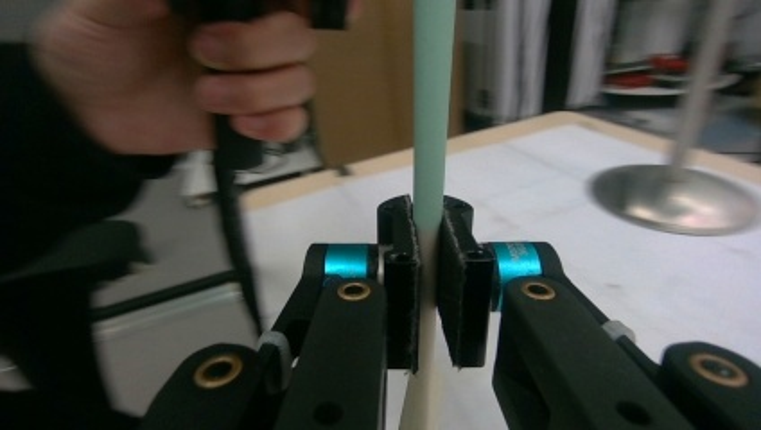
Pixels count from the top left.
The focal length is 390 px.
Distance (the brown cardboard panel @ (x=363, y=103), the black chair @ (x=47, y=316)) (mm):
1646
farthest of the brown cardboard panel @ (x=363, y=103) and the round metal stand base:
brown cardboard panel
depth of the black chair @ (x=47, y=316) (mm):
347
